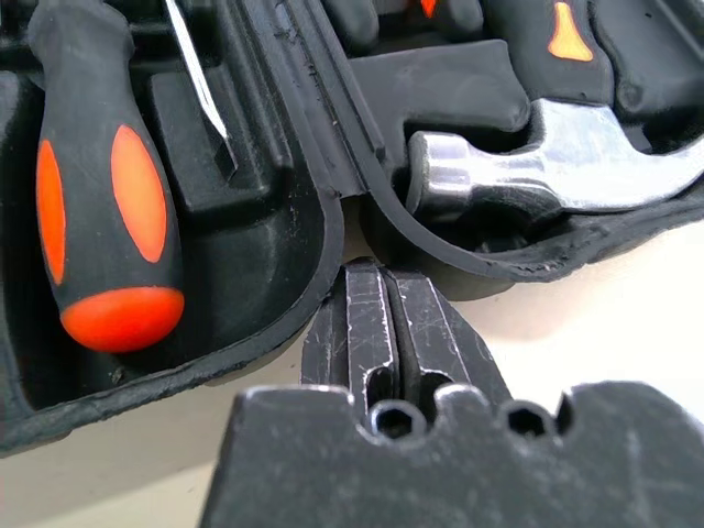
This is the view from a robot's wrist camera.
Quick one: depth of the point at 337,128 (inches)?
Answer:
~4.1 inches
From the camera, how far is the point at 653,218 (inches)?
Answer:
~4.6 inches
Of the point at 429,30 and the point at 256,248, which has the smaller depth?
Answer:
the point at 256,248
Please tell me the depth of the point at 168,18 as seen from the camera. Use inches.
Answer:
~4.7 inches
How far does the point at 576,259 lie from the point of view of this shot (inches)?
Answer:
~4.3 inches
